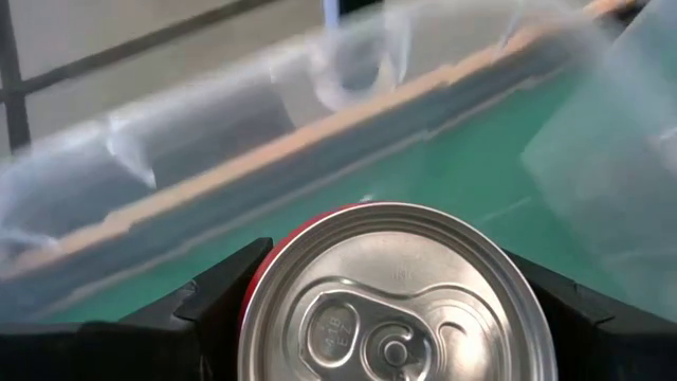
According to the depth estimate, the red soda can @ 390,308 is 7.2 cm from the camera.
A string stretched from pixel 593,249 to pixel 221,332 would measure 24.2 cm.
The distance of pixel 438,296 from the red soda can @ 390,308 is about 1.1 cm.
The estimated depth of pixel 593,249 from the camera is 22.0 cm.
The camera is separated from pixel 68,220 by 23.6 cm.
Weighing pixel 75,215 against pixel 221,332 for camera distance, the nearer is pixel 221,332.
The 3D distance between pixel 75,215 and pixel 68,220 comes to 0.6 cm.
